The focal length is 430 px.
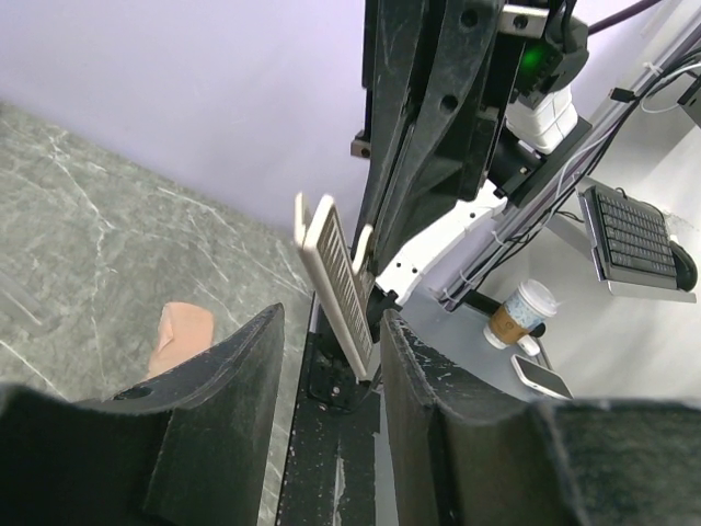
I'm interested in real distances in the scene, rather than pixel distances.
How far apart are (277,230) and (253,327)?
713 millimetres

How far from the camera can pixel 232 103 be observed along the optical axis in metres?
0.727

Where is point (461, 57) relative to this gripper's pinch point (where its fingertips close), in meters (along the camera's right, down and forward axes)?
(0.052, -0.104, 0.027)

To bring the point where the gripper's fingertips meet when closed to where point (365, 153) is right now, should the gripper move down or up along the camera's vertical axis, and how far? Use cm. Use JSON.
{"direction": "up", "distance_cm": 8.4}

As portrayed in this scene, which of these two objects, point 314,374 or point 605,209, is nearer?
point 314,374

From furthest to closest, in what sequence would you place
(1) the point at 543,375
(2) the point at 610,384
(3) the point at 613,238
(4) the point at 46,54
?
(2) the point at 610,384
(1) the point at 543,375
(4) the point at 46,54
(3) the point at 613,238

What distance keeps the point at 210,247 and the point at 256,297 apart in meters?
0.117

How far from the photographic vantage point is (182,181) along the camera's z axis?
813 mm

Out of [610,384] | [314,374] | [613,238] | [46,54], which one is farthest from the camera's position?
[610,384]

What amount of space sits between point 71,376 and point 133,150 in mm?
484

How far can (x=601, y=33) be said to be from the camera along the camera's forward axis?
2.220 feet

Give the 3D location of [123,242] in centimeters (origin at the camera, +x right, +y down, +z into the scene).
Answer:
(-32.1, -3.3, 60.6)

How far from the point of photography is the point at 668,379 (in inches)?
46.51

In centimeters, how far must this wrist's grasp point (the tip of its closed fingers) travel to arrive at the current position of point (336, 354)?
48.5

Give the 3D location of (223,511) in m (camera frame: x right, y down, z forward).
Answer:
(-0.024, 0.048, 0.083)

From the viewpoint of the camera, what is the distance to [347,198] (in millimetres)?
823

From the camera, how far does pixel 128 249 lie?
0.602 metres

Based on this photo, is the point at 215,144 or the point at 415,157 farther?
the point at 215,144

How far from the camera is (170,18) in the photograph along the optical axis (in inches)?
25.81

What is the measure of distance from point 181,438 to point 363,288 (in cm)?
12.7

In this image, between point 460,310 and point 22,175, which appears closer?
point 22,175

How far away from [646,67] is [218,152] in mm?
705

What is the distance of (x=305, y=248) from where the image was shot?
0.382ft

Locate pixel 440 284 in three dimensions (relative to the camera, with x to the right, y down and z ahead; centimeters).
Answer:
(19.7, 4.0, 92.3)

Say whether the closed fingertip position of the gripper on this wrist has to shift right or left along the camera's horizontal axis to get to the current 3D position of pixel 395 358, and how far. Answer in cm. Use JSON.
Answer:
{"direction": "right", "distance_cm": 1.7}

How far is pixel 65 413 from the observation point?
0.133 feet

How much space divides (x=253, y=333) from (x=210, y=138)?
0.729 m
